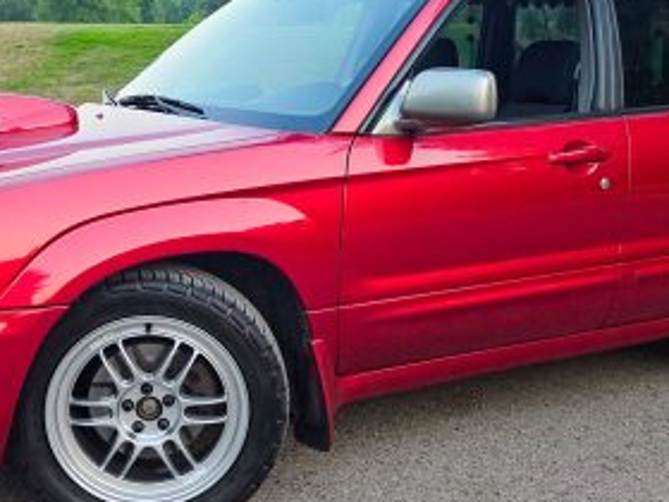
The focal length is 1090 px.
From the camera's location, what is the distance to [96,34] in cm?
4030

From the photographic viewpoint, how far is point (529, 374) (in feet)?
15.6

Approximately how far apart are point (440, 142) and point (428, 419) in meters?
1.17

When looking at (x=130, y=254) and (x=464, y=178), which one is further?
(x=464, y=178)

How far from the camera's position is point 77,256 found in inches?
116

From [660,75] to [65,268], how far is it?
7.97ft

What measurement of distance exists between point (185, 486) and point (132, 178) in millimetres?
909

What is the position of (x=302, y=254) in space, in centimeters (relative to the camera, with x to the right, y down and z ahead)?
(-10, 1, 331)

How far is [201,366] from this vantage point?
3203mm

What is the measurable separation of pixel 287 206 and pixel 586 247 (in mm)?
1231

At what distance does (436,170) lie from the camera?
11.6 feet

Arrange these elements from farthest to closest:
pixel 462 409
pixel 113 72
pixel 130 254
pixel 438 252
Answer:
pixel 113 72
pixel 462 409
pixel 438 252
pixel 130 254

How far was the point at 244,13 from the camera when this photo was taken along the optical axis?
445cm

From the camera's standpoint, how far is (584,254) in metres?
3.92

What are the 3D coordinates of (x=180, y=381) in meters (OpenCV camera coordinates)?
(-0.45, 0.38, 3.14)

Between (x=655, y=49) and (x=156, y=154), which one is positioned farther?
(x=655, y=49)

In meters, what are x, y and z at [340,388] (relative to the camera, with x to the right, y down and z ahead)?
(0.02, 0.44, 3.50)

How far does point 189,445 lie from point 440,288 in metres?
0.98

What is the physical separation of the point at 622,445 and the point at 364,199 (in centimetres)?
138

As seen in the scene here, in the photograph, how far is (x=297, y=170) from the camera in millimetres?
3302

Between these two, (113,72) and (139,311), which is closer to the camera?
(139,311)

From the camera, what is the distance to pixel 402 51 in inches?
141

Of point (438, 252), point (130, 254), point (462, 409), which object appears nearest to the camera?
point (130, 254)
